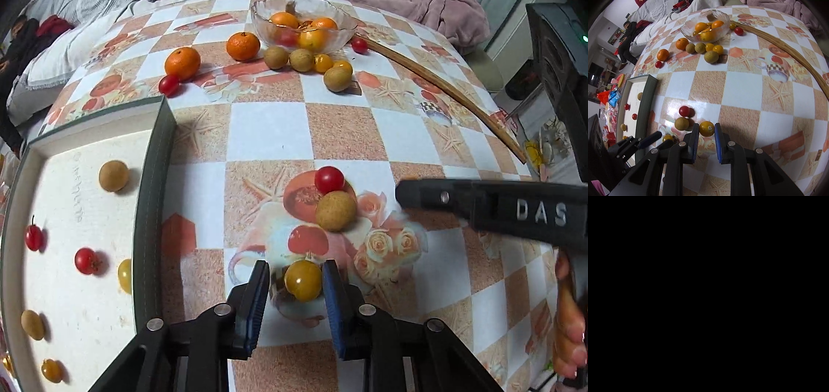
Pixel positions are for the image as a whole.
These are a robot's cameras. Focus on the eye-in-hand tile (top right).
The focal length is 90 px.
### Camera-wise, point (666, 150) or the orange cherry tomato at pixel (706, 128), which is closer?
point (666, 150)

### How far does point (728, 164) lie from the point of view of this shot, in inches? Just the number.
4.9

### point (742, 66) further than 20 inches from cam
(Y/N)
N

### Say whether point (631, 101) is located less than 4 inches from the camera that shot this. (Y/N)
N

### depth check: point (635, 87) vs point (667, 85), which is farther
point (635, 87)

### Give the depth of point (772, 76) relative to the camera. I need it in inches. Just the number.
5.1

